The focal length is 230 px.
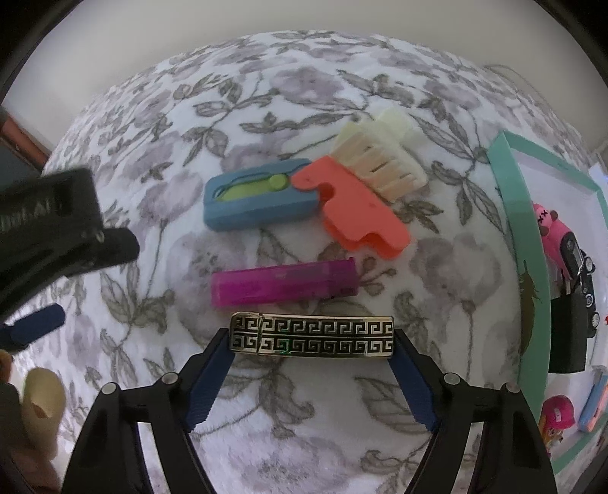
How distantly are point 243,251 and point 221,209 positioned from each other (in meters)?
0.028

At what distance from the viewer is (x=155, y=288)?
0.445ft

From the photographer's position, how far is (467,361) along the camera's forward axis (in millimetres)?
108

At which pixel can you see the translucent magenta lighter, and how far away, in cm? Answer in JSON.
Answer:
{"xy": [283, 284], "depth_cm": 11.9}

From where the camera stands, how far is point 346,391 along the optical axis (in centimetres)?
11.2

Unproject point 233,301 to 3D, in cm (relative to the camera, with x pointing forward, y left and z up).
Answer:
(12.0, 4.0, -1.8)

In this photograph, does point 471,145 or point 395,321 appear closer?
point 395,321

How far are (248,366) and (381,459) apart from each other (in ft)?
0.323

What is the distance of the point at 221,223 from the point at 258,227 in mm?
22

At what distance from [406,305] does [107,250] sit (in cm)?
15.1

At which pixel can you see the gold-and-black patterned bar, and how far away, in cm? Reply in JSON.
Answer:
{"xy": [311, 336], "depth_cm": 10.5}

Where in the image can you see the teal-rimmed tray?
(532, 266)

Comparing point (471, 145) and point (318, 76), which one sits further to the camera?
point (318, 76)

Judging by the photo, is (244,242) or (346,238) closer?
(346,238)

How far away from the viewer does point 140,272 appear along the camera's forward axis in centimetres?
14.0

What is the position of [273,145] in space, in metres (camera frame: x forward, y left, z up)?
(0.154, 0.025, 0.089)

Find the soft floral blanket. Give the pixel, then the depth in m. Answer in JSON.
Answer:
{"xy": [266, 436], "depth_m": 0.108}

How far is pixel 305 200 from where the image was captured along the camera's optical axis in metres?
0.121

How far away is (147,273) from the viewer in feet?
0.456

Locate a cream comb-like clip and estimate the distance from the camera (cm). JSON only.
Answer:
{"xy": [383, 160], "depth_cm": 10.8}

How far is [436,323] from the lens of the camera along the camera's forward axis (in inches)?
4.57

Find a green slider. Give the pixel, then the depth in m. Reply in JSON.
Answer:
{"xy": [252, 189], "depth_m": 0.127}

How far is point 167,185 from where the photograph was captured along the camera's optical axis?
156mm
